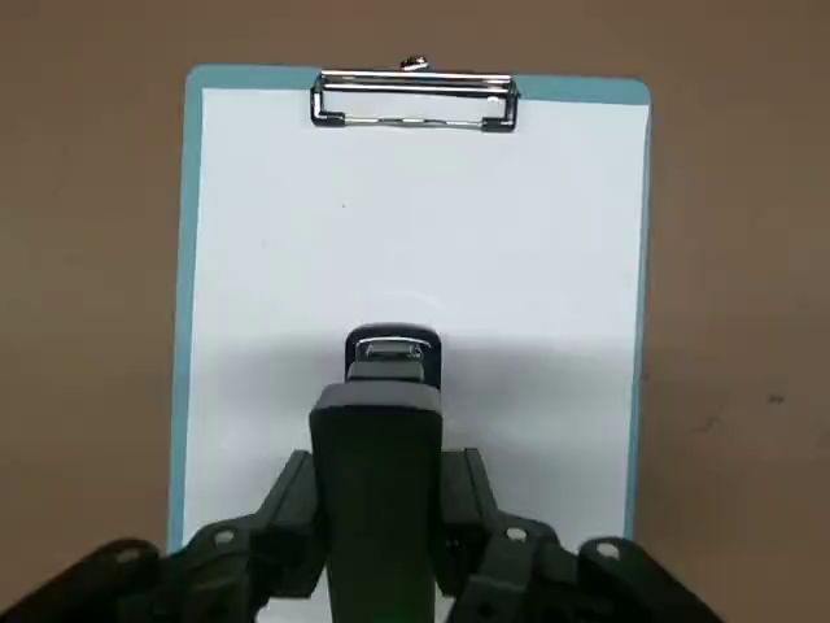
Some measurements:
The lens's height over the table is 238 mm.
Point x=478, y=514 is 126 mm above the table.
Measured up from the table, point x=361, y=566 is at 112 mm.
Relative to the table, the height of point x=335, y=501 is 119 mm.
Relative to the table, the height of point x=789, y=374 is 0 mm.
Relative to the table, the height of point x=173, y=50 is 0 mm.
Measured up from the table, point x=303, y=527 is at 130 mm.
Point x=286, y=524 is 130 mm above the table.
